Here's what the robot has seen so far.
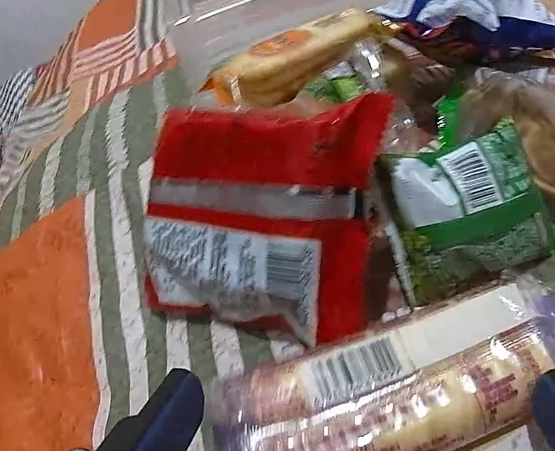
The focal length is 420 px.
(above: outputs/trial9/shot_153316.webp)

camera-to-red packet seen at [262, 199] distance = 14 cm
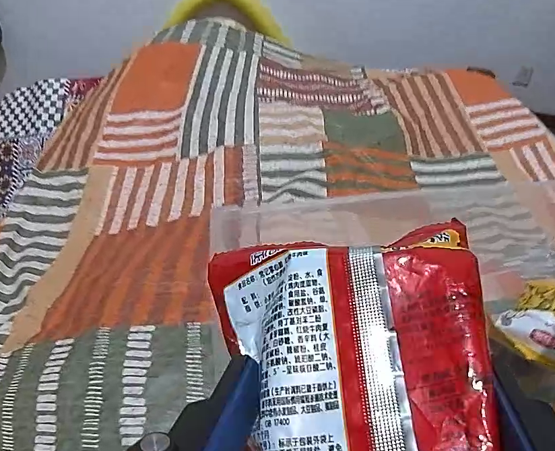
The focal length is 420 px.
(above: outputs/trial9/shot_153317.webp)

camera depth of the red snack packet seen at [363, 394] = 9 cm
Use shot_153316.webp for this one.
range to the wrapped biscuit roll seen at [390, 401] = 10 cm
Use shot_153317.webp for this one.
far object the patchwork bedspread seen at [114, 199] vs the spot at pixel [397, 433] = the patchwork bedspread seen at [114, 199]
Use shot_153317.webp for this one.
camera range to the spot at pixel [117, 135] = 53 cm
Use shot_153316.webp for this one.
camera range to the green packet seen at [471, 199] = 12 cm
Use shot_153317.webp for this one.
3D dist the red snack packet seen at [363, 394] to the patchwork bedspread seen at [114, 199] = 43 cm
